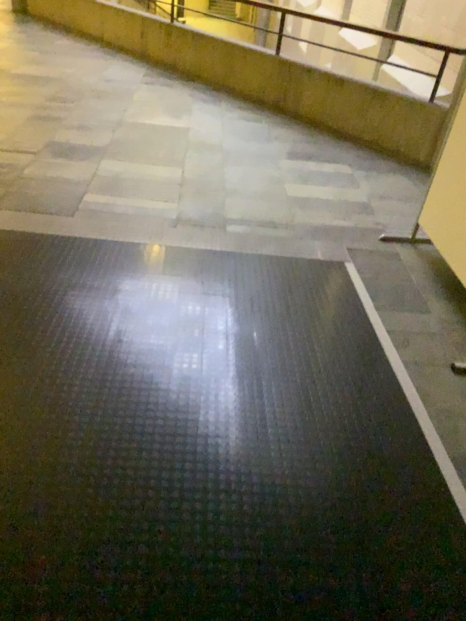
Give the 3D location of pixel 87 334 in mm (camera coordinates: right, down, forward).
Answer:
(-590, 126, 2115)

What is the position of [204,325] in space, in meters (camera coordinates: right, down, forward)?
(-0.12, 0.09, 2.27)

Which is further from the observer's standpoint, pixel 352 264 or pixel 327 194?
pixel 327 194

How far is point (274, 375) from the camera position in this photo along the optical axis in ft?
6.66

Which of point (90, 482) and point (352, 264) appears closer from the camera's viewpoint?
point (90, 482)

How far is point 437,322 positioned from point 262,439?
4.40ft

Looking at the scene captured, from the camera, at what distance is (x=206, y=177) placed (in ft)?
12.6

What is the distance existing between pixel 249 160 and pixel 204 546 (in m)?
3.39

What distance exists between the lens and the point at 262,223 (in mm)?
3322

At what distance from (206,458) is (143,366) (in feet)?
1.64

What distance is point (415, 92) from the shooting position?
4625mm

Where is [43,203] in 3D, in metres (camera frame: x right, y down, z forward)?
(-1.15, -0.61, 3.17)

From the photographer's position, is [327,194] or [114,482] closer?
[114,482]

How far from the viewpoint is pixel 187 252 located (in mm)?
2871

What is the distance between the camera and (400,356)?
2328mm

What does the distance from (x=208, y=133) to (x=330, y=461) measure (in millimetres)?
3677

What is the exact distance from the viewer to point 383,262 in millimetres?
3078

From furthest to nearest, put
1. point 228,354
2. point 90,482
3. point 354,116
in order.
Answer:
1. point 354,116
2. point 228,354
3. point 90,482

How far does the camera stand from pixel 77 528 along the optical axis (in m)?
1.38

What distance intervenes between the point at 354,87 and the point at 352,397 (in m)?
3.77

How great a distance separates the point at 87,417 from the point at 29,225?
158cm

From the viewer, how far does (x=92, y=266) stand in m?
2.60

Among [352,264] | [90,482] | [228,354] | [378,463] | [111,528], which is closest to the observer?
[111,528]
